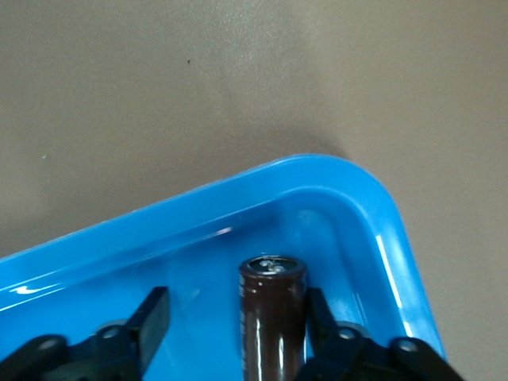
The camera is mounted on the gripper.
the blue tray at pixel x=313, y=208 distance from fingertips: 0.07 m
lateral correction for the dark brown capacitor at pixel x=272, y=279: right
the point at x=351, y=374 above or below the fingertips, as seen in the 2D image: below
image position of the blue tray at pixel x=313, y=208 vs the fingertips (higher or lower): higher
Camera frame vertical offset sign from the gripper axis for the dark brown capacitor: up
